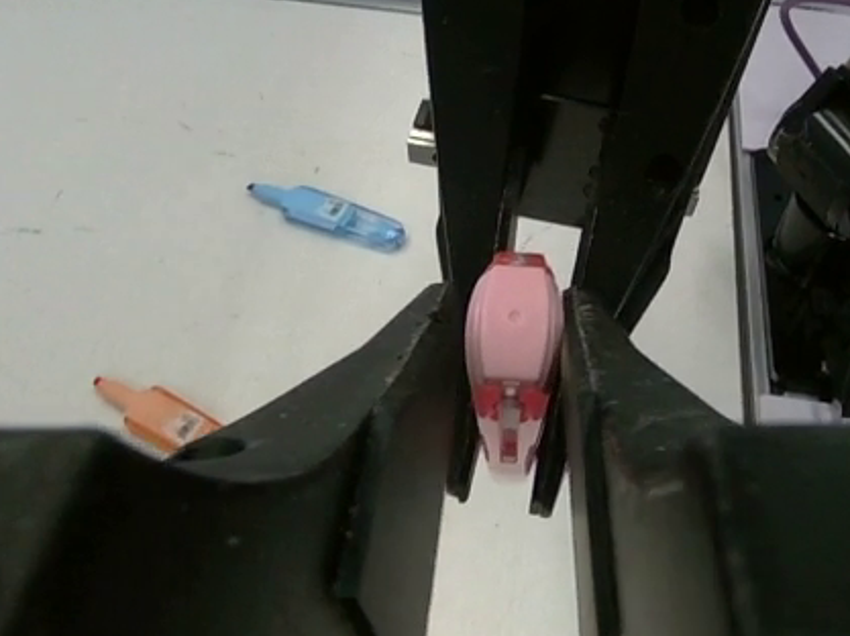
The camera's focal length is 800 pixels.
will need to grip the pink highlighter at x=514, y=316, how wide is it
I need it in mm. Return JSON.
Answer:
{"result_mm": 14}
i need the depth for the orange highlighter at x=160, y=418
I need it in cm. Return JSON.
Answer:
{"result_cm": 43.4}
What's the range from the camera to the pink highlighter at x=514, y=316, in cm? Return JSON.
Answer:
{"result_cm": 12.5}
